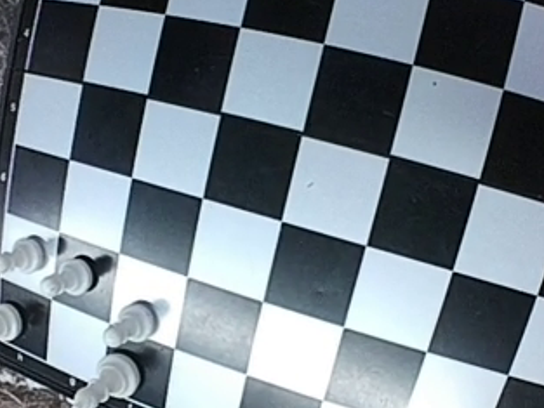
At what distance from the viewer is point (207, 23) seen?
0.698 ft

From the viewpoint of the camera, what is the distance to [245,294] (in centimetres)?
22.2

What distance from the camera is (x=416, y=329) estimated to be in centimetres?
20.4

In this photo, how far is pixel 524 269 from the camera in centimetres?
19.1

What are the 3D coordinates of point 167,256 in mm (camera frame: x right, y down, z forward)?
(-41, 20, 230)

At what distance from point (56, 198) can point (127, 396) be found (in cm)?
9.0

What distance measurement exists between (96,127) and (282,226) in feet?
0.282

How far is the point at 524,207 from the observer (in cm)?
18.8

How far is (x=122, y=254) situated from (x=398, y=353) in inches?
4.53

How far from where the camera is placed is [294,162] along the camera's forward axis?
0.688 feet

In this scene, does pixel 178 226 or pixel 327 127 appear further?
pixel 178 226

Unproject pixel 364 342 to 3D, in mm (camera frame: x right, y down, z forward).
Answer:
(33, 50, 211)

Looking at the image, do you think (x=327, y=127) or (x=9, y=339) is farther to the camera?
(x=9, y=339)

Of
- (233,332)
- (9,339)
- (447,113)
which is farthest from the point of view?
(9,339)

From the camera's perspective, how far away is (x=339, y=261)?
21.0 cm

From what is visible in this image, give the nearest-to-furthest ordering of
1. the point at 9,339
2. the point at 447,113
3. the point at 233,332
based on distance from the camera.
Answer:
the point at 447,113, the point at 233,332, the point at 9,339

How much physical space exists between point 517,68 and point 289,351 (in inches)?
5.16

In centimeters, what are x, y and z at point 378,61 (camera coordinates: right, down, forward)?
(3.6, -4.9, 19.7)

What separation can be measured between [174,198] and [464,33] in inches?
4.78

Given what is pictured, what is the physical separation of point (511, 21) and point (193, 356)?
0.567 feet

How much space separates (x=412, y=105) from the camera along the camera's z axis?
0.195 meters

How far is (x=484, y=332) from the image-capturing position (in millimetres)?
197

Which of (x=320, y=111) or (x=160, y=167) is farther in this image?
(x=160, y=167)
